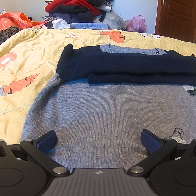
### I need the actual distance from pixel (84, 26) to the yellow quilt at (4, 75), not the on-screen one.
62.6 cm.

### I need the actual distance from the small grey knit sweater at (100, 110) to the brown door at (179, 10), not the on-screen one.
252.8 cm.

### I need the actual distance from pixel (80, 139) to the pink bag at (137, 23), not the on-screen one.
199.9 cm.

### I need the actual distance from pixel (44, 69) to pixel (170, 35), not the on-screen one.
241.0 cm.

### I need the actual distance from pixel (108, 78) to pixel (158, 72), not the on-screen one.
10.2 cm.

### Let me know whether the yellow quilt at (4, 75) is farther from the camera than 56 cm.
No.

